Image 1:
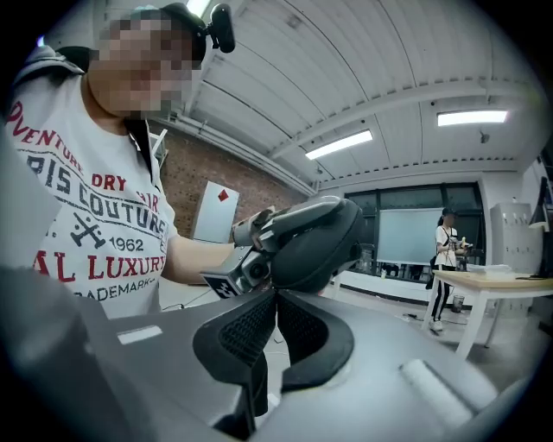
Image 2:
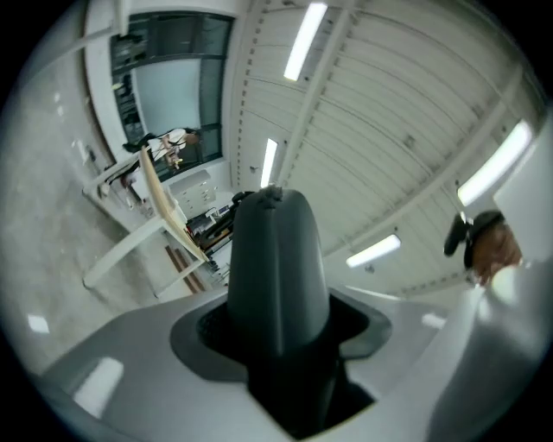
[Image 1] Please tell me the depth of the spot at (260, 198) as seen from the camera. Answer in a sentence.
It's roughly 3.02 m from the lens.

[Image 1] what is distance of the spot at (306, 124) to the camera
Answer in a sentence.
It's roughly 1.96 m from the lens.

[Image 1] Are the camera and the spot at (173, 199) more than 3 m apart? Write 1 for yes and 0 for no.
0

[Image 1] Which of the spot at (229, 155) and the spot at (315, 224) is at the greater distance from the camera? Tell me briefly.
The spot at (229, 155), I'd say.

